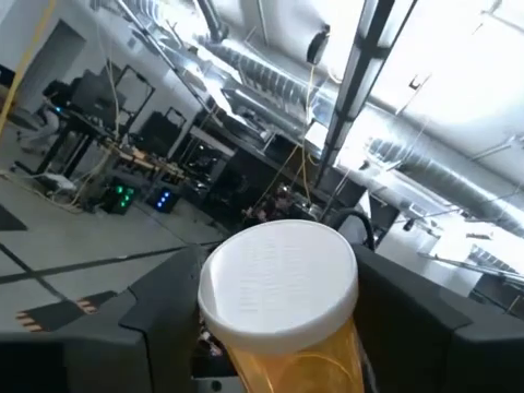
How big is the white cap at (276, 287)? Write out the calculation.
Real size ≈ 3.9 cm
Edge pixels: (200, 287), (356, 287)
Size in the image = 356 − 200 = 156 px
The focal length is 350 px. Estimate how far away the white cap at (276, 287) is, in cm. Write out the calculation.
Distance = focal length × real size / size in the image = 350 × 3.9 / 156 = 8.8 cm
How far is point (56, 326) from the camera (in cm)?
212.4
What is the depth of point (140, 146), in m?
5.264
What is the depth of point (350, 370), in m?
0.091
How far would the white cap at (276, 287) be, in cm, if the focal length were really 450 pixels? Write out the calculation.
Distance = focal length × real size / size in the image = 450 × 3.9 / 156 = 11.2 cm
